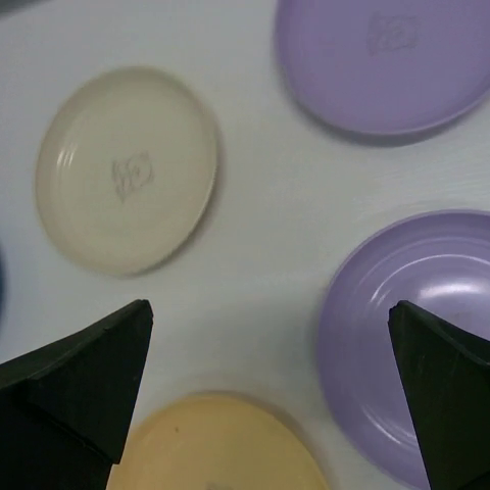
I need to move sideways to line up with the round orange-yellow plastic plate at column 209, row 441, and the move is 5.4 centimetres to the left.
Lining my fingers up with the lilac plate at column 377, row 66 takes a sideways move of 8.9 centimetres to the right.
The forward distance from the fingertips along the tool axis to the lilac plate at column 377, row 66 is 25.1 centimetres.
Ignoring sideways offset, the round orange-yellow plastic plate at column 209, row 441 is ahead of the fingertips along the tool axis by 1.9 centimetres.
